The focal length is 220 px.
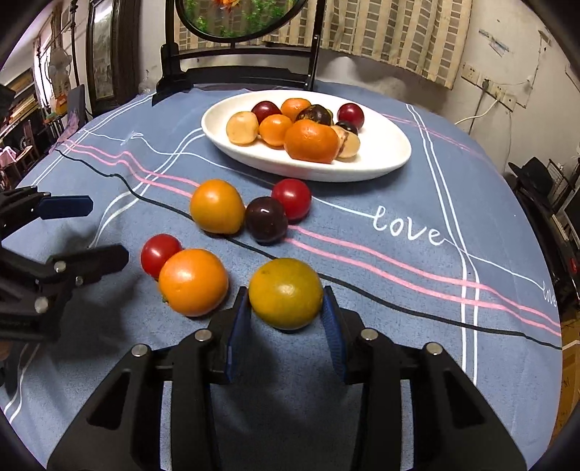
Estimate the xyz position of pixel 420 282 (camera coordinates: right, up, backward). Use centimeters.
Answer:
(9.7, -3.3, -13.9)

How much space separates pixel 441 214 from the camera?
0.186 metres

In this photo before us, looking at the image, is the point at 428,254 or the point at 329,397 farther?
the point at 428,254

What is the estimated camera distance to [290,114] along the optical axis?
25.0 cm

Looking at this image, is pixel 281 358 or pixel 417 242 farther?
pixel 417 242

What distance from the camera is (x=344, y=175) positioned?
169mm

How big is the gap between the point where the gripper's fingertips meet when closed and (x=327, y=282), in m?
0.027

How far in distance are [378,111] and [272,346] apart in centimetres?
42.1

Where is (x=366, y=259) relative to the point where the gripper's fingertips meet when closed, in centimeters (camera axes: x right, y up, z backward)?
(5.5, 2.0, -2.0)

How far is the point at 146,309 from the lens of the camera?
116mm

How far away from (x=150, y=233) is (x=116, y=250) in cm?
5.5

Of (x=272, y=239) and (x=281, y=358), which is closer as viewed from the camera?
(x=281, y=358)

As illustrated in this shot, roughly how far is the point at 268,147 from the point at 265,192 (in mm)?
72

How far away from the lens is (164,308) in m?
0.119

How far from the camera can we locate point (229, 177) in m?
0.202

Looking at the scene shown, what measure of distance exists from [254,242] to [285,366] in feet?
0.283

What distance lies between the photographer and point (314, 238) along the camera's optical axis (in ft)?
0.528

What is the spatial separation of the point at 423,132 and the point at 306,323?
377mm

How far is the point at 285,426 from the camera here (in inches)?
3.23

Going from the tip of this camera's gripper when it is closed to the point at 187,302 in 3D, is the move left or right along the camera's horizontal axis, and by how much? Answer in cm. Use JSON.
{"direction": "left", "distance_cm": 5.1}

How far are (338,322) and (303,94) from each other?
0.356m

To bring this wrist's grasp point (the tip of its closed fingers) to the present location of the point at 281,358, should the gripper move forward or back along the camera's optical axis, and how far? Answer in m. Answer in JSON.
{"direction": "back", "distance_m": 0.021}

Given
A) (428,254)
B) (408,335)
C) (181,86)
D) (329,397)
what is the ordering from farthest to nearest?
(181,86)
(428,254)
(408,335)
(329,397)

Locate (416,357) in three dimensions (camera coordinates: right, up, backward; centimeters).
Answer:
(4.9, -4.6, -6.5)

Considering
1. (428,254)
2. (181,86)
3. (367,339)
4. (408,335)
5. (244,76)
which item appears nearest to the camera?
(367,339)

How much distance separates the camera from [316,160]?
0.532ft

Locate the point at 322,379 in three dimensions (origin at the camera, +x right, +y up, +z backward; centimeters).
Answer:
(1.9, -7.6, -10.0)
